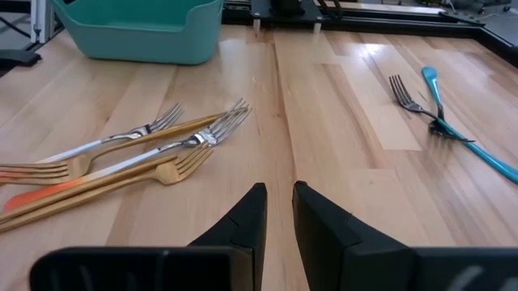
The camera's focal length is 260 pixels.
[request] am i left of the fork at (409, 104)
Write 1 for yes and 0 for no.
[reply] 1
[request] depth of the fork at (409, 104)
[reply] 32.0 cm.
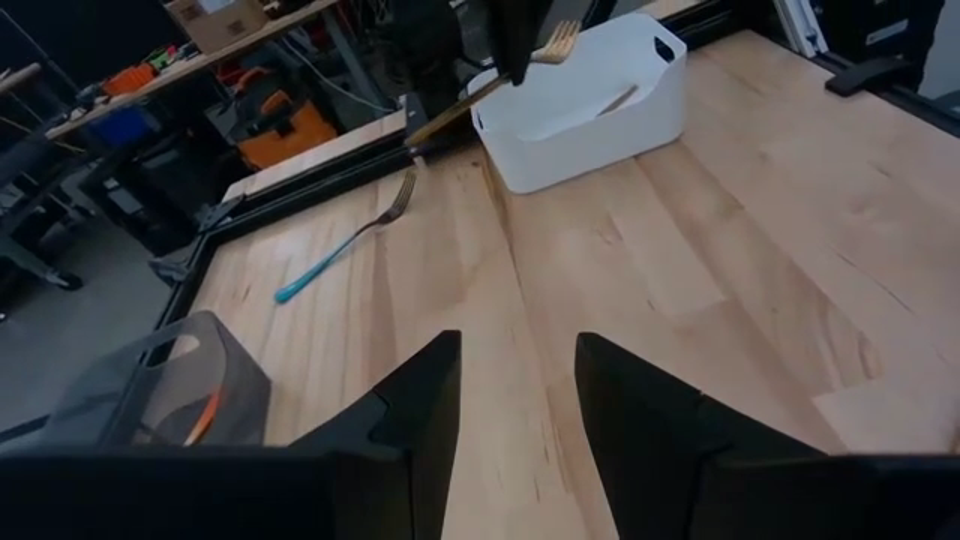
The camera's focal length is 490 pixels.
[request] am i left of the gold fork at (555, 53)
Write 1 for yes and 0 for no.
[reply] 1
[request] depth of the gold fork at (555, 53)
[reply] 41.4 cm.
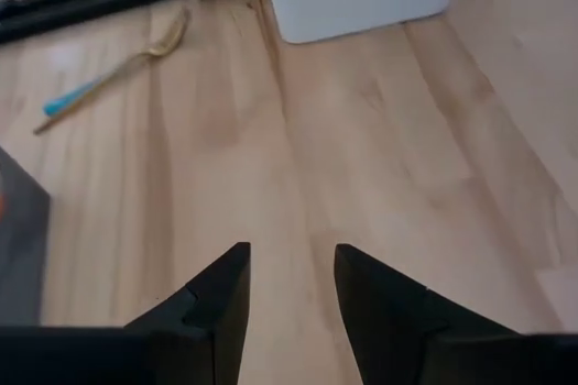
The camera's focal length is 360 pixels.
[request] am i left of the blue handle at (55, 105)
Write 1 for yes and 0 for no.
[reply] 0
[request] depth of the blue handle at (55, 105)
[reply] 40.5 cm.
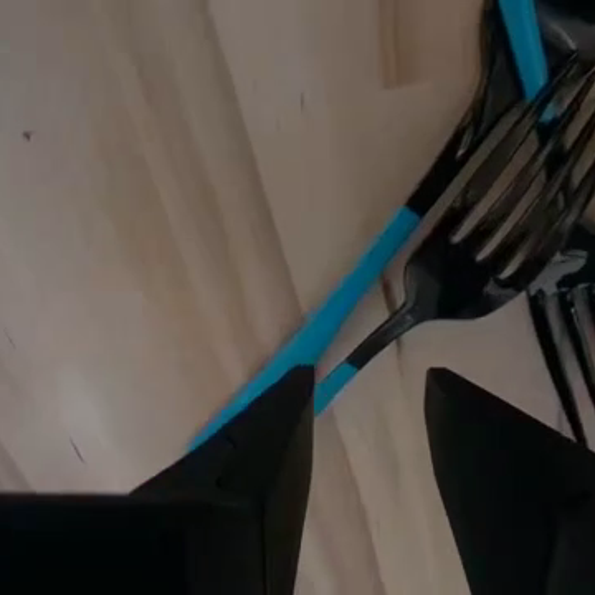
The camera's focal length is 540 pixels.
[request] am i left of the blue handle at (303, 349)
Write 1 for yes and 0 for no.
[reply] 0
[request] depth of the dark fork at (468, 271)
[reply] 10.2 cm.
